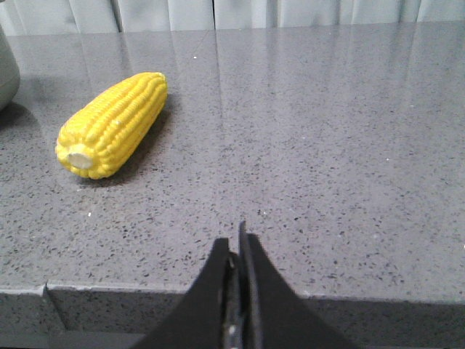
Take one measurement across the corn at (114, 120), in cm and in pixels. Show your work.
Real span ≈ 5.0 cm
Opposite edges: (92, 101), (139, 143)
Span in the image = √((139 - 92)² + (143 - 101)²) = 63 px
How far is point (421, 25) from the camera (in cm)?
66.4
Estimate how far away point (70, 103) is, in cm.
41.5
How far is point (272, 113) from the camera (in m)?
0.365
